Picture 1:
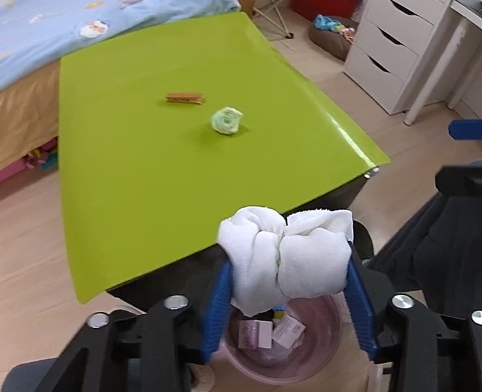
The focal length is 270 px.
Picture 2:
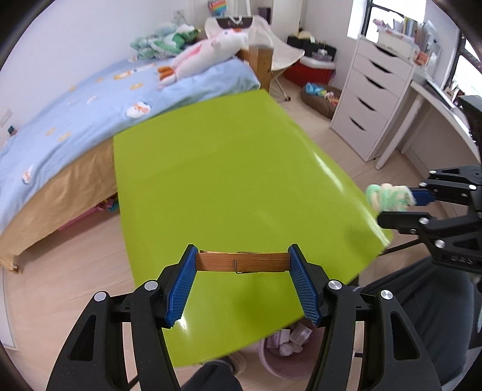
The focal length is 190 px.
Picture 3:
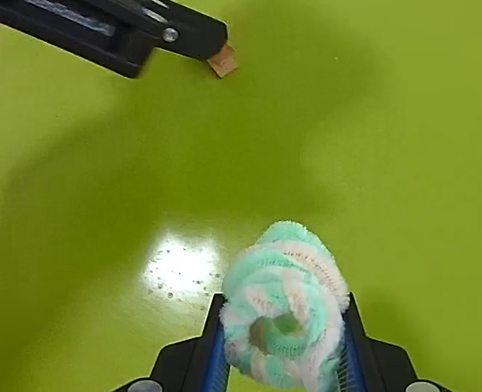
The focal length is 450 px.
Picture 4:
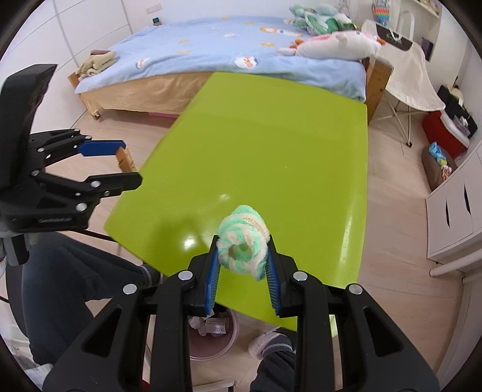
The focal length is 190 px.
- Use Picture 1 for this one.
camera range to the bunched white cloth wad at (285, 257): 11 cm
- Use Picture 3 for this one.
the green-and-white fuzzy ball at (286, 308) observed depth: 10 cm
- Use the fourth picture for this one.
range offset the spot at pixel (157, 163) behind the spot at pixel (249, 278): 12 cm
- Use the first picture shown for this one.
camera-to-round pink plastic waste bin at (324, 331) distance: 46 cm
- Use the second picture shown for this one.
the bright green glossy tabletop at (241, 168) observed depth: 36 cm
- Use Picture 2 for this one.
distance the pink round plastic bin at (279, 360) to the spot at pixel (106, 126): 89 cm
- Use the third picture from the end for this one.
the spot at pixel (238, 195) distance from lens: 33 cm
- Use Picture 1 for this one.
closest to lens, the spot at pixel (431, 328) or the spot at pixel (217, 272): the spot at pixel (431, 328)
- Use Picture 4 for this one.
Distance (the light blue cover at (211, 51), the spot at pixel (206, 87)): 26 cm
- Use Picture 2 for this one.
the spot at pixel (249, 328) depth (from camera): 21 cm
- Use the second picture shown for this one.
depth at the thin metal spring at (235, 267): 11 cm
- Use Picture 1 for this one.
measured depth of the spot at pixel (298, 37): 136 cm
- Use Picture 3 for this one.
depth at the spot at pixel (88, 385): 21 cm
